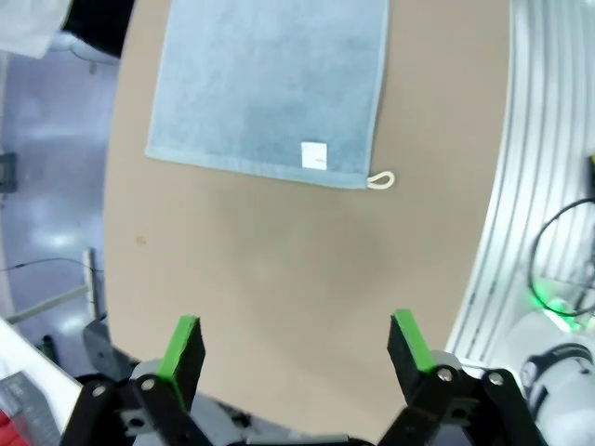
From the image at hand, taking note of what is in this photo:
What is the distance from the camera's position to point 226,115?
439 millimetres

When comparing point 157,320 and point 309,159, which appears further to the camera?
point 157,320

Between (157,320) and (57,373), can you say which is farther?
(57,373)

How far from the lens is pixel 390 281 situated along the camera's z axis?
41.0cm

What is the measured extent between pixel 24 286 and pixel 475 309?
327.9 centimetres

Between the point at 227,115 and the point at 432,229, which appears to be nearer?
the point at 432,229

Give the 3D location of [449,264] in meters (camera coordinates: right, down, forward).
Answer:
(0.187, 0.043, 0.383)

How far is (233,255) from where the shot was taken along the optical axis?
475mm

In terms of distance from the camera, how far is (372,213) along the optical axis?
1.322 ft

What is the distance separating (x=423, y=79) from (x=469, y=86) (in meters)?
0.058

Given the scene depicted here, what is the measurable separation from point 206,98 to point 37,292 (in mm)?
2790

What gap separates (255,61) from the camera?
1.353ft

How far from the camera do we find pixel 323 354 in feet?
1.501

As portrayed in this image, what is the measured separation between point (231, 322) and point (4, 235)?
10.553ft

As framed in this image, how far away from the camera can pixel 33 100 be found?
1877 mm

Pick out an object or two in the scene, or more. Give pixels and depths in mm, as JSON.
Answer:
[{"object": "towel", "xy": [270, 85], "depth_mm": 412}]

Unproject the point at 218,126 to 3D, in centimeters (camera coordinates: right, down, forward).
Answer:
(-10.9, -14.2, 44.6)

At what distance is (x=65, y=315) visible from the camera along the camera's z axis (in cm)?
207.9
